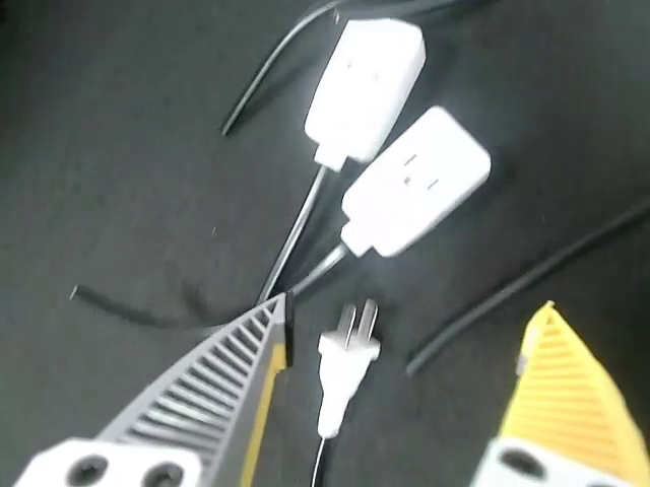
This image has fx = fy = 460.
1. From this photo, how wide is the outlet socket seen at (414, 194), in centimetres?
3 cm
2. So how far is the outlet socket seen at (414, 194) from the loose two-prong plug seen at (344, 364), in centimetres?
7 cm
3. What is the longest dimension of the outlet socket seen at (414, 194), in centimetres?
6 cm
